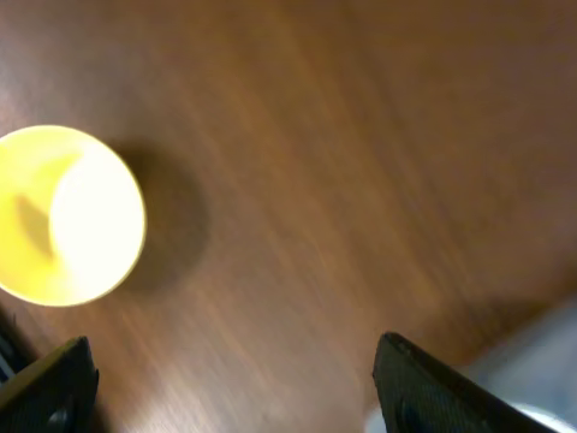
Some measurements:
> Is the yellow bowl located at (x=52, y=205) left or right of the gripper, and by how much in centimetres? Digits only. Count right as positive.
-14.4
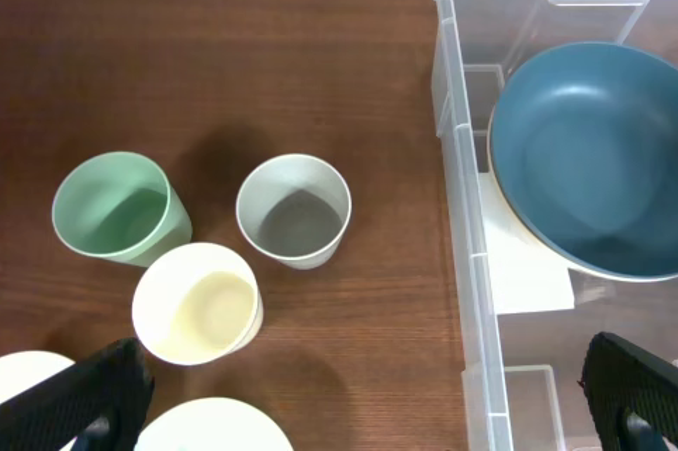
> Is the green cup located at (x=118, y=212) left or right of the gripper, and by how much in centimetres? Digits only. Use signs: + is right.
-20.3
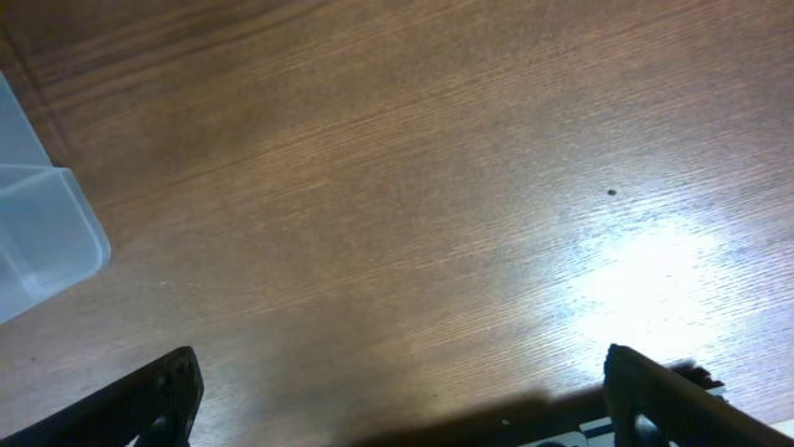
> Is the container located at (x=53, y=240) left or right of the gripper, and by how much in centimetres? Digits only. Count right as positive.
-24.4
